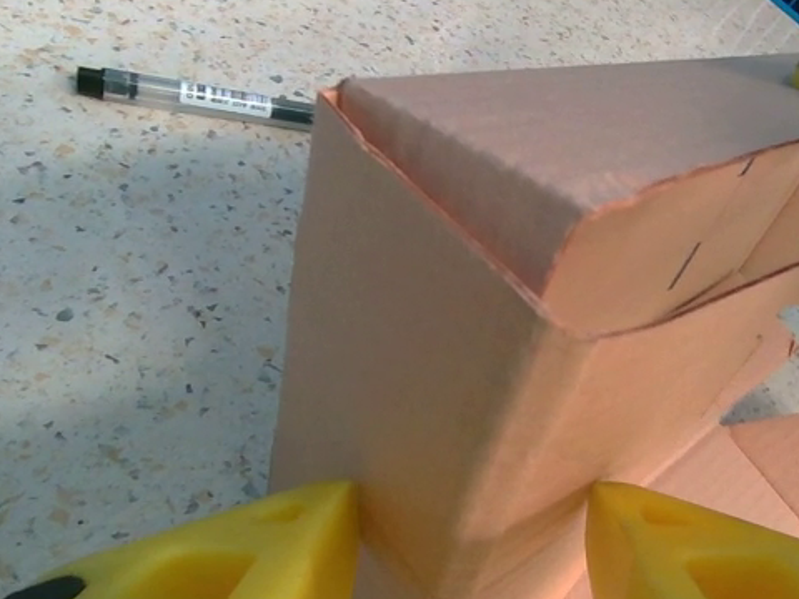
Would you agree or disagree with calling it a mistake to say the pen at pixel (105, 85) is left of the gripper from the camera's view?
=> Disagree
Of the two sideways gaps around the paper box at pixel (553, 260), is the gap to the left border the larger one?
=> Yes
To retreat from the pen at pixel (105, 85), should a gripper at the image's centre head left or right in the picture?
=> Right
